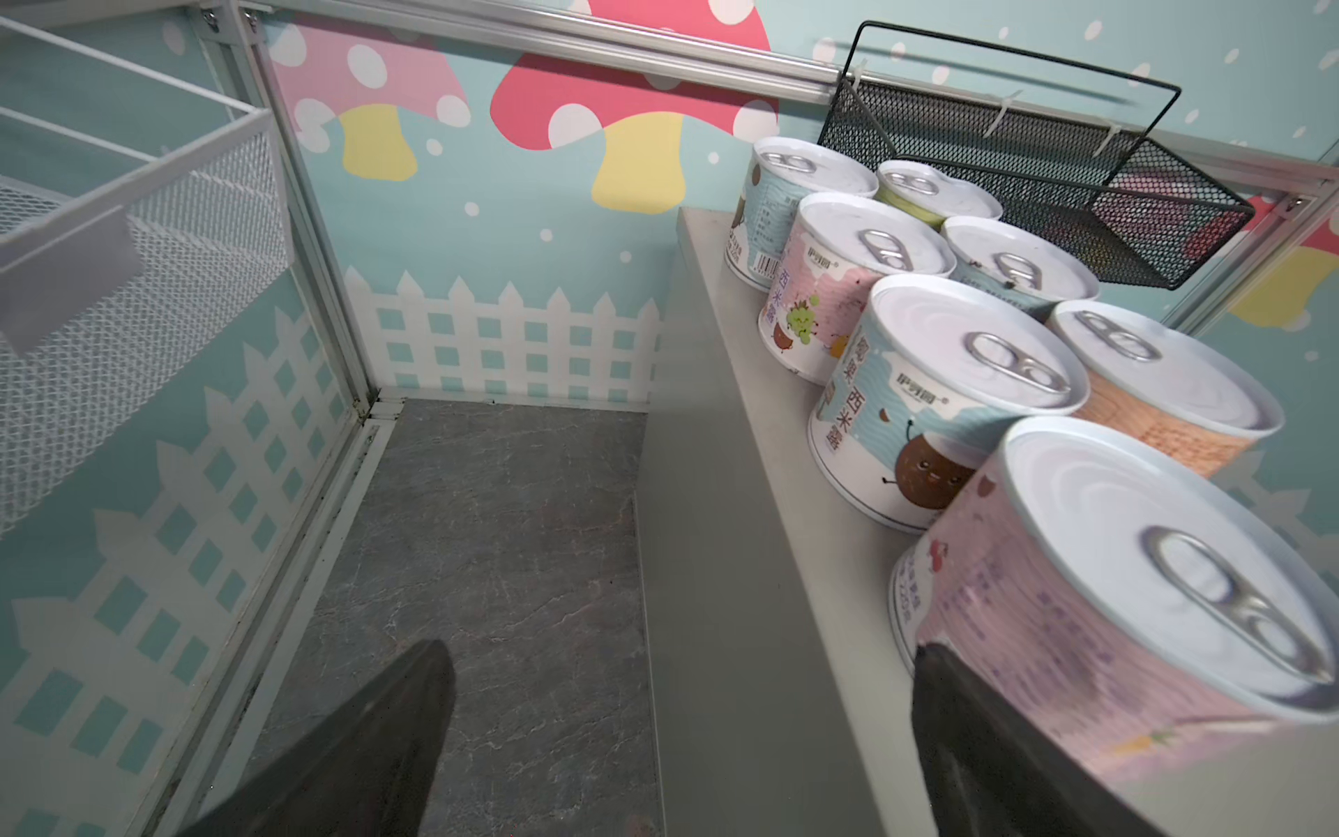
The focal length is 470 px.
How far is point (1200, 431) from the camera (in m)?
0.15
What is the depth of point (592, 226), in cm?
55.7
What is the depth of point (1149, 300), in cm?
70.8
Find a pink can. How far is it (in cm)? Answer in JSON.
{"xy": [1137, 612], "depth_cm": 9.4}
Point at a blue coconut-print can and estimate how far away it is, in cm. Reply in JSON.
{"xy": [950, 364], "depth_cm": 15.0}
